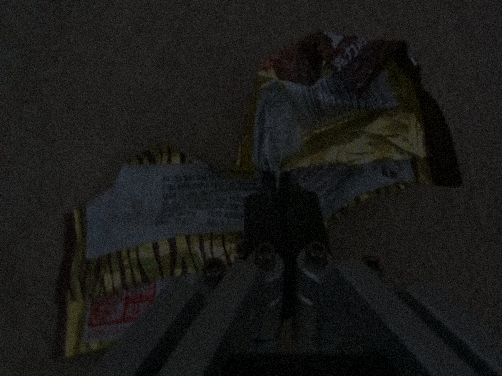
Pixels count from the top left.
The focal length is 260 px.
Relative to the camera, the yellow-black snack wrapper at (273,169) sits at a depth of 13 centimeters.
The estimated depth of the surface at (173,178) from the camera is 13 centimeters.
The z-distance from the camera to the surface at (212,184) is 13 centimeters.
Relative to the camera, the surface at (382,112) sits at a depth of 13 centimeters.
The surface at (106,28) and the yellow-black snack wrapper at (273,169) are 11 centimeters apart.
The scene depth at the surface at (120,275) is 12 centimeters.
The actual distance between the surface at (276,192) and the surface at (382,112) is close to 6 centimeters.
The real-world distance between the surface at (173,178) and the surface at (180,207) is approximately 1 centimeter.
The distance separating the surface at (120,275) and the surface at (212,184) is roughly 5 centimeters.
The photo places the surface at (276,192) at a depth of 13 centimeters.
